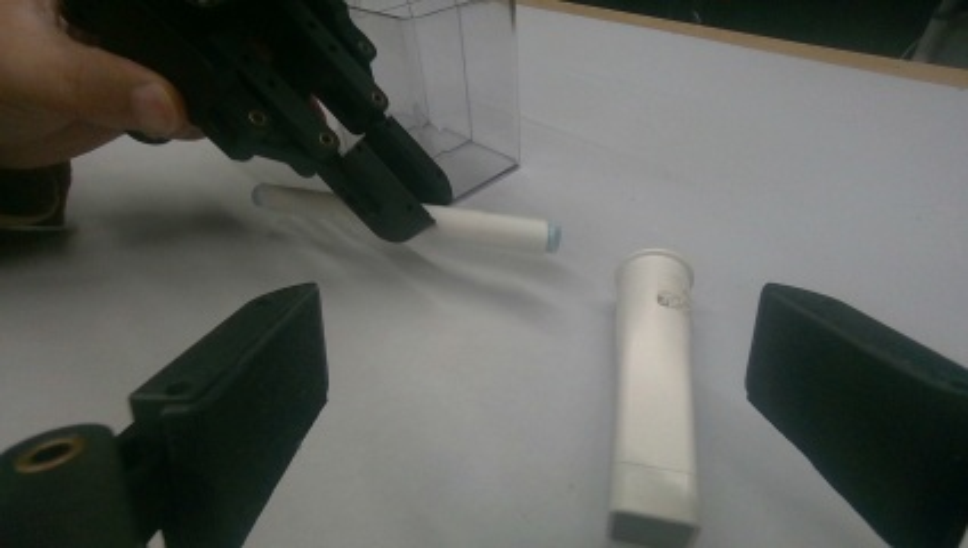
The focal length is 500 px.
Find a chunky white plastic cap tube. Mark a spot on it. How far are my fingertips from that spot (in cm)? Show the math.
Where the fingertips would meet: pixel (522, 302), depth ≈ 11.2 cm
Chunky white plastic cap tube: pixel (654, 473), depth ≈ 11.6 cm
Ahead = object depth − fingertip depth = 11.6 − 11.2 = 0.4 cm
Right of the fingertips ≈ 3.1 cm
Down from the fingertips ≈ 4.0 cm
Straight-line distance = √(ahead² + right² + down²) = √(0.4² + 3.1² + 4.0²) = 5.1 cm
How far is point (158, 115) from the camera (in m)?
0.146
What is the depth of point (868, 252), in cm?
19.8
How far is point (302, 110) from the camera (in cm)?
16.2
